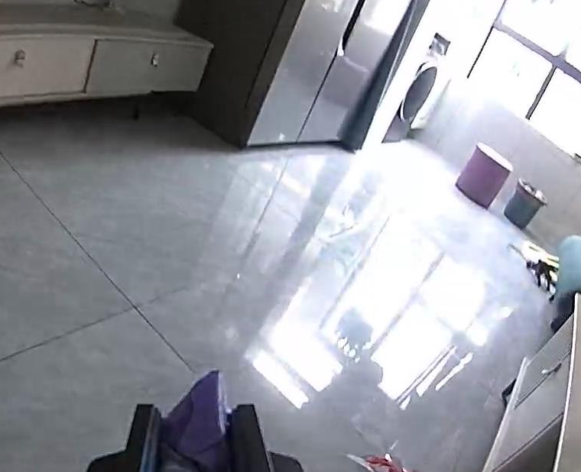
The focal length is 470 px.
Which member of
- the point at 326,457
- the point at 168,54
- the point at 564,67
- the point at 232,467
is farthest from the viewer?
the point at 564,67

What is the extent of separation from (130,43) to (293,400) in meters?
1.342

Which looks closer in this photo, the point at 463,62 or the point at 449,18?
the point at 449,18

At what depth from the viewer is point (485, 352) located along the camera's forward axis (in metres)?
1.557

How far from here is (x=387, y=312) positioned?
4.797ft

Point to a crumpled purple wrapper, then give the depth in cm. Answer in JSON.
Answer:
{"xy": [196, 468], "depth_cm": 10.4}

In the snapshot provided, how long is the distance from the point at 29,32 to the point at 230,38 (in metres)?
0.872

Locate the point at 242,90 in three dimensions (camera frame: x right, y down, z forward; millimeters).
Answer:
(-180, -610, 1893)

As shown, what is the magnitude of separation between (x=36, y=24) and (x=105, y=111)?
0.605 m

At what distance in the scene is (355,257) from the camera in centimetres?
165.9

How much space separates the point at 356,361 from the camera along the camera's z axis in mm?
1196

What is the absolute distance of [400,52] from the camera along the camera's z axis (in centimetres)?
241.9

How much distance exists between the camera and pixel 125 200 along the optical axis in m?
1.326

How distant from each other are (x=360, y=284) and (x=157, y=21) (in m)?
1.369

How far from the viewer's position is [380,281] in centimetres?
159.8

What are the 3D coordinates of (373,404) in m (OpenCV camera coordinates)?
(0.216, 0.404, 1.094)

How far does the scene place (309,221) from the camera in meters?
1.720

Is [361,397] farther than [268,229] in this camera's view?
No
